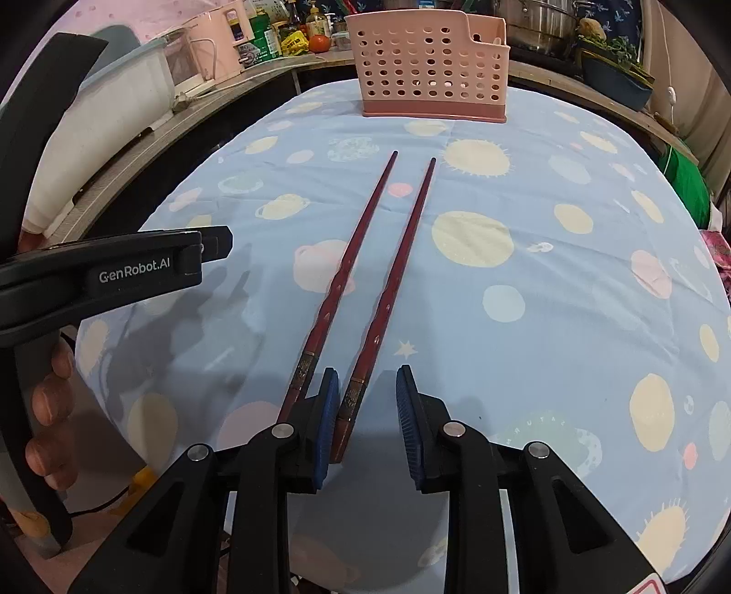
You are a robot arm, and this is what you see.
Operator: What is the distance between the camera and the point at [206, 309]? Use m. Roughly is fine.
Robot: 0.17
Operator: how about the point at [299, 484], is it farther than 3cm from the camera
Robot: yes
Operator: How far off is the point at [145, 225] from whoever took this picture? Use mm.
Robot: 257
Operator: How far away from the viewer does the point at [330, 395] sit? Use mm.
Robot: 102
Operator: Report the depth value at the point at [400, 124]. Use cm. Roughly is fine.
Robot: 27
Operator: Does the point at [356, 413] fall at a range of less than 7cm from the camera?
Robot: no
